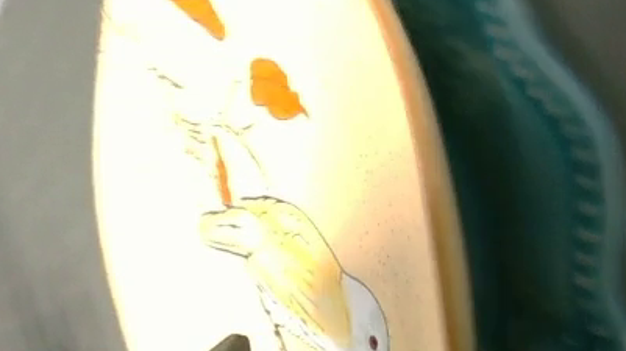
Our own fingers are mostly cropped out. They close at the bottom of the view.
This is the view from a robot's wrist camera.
To bring the tool in line with the teal plate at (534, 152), nudge it right.
